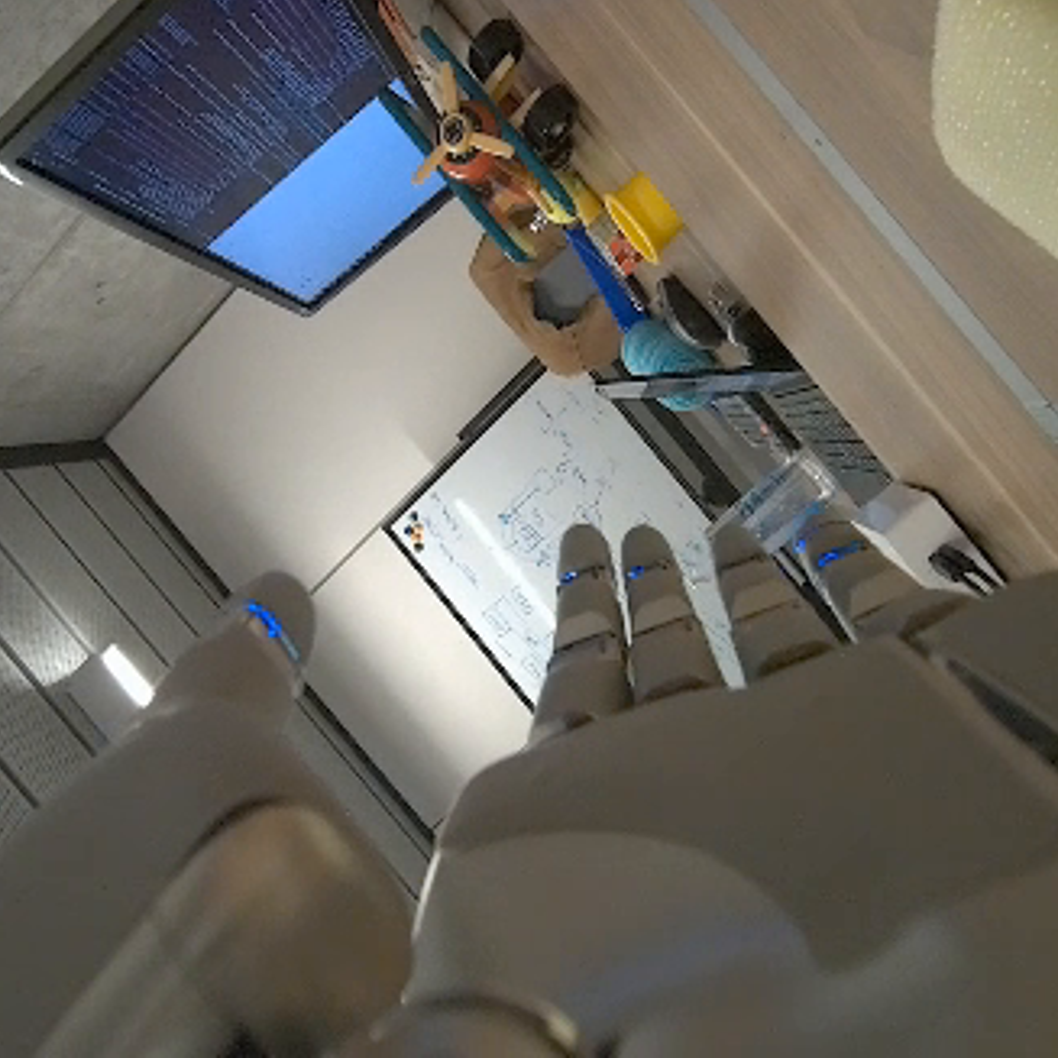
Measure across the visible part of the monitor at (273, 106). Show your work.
Physical size ≈ 36.1 cm
Edge pixels: (140, 239), (372, 8)
Apparent size = √((372 − 140)² + (239 − 8)²) = 327 px
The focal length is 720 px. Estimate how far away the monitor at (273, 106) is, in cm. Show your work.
Depth = focal length × physical size ÷ apparent size = 720 × 36.1 ÷ 327 = 79.5 cm
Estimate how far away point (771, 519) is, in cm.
109.2
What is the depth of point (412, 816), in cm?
248.4
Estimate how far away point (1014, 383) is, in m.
0.32
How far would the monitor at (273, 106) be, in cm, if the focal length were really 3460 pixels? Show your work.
Depth = focal length × physical size ÷ apparent size = 3460 × 36.1 ÷ 327 = 382.0 cm
